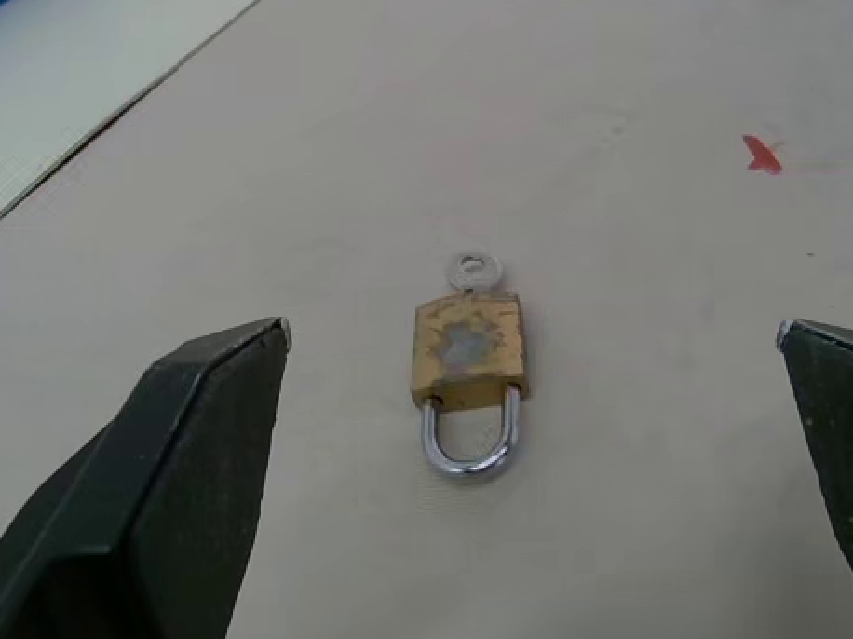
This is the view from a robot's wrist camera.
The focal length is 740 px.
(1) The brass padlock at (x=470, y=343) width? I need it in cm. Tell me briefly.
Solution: It measures about 2.3 cm.
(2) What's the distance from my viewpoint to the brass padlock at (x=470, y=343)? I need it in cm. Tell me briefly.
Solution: About 14.8 cm from the camera.
